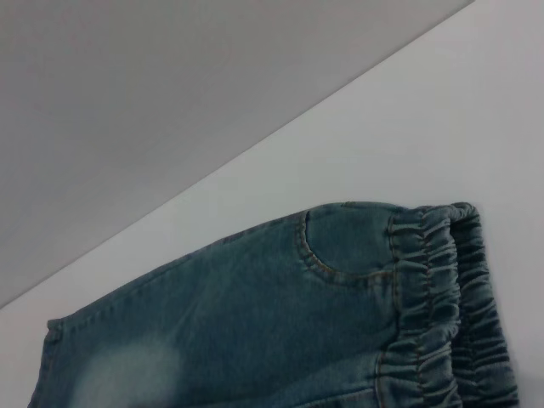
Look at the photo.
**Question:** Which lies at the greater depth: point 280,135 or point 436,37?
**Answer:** Point 280,135.

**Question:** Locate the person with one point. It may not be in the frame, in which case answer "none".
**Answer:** none

